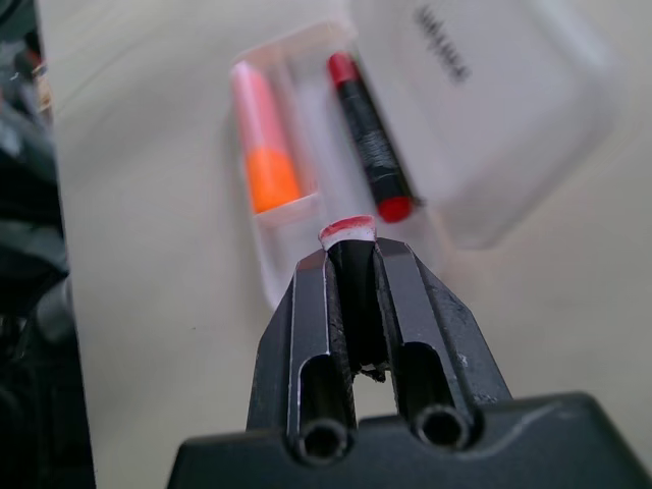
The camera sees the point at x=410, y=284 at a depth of 7.3 centimeters.
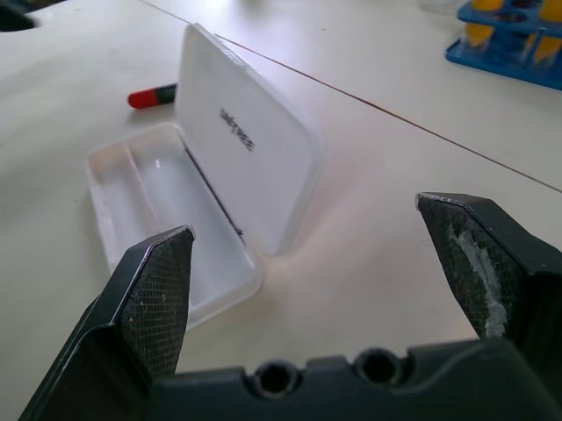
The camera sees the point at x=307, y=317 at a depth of 18.9 centimeters.
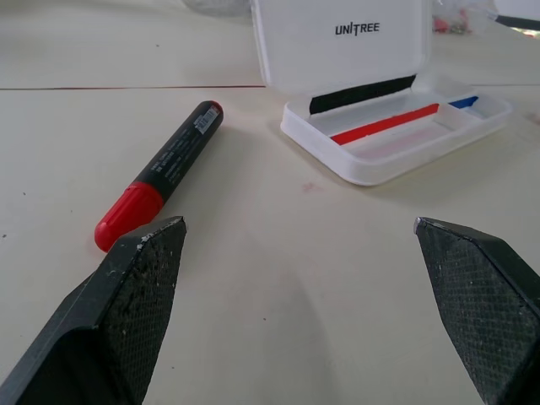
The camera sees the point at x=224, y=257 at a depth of 14.7 centimeters.
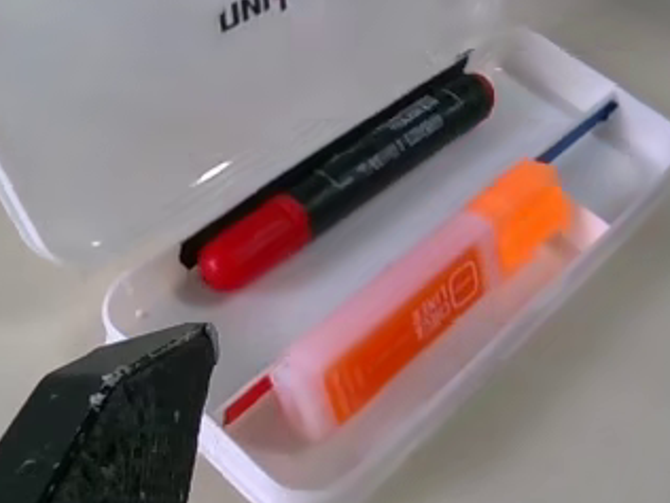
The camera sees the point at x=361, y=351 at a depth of 21.3 centimeters.
